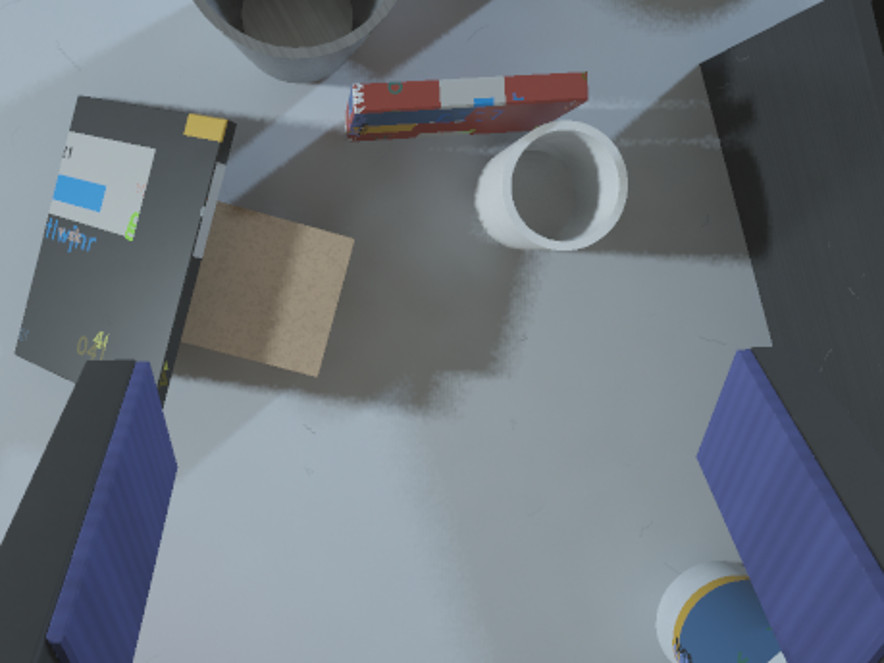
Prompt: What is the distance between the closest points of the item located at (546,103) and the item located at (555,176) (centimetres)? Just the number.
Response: 0.4

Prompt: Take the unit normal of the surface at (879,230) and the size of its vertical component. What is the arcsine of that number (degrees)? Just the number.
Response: 0

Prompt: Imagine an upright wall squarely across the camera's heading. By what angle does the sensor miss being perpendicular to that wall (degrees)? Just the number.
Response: 11

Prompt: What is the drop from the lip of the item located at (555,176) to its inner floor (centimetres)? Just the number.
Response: 4.1

